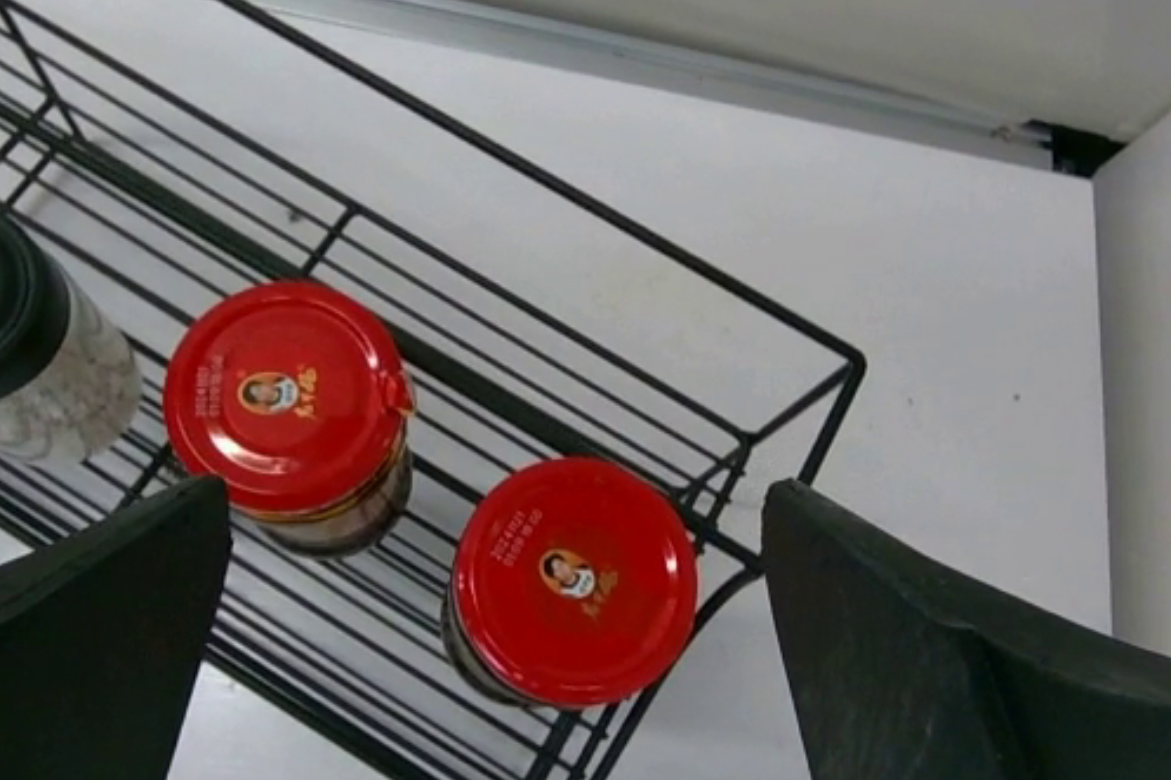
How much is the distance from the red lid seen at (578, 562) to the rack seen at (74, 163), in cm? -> around 46.0 cm
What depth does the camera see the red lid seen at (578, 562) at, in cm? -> around 24.7 cm
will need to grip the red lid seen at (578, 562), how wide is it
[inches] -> around 2.5 in
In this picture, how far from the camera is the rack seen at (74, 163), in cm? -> around 55.7 cm
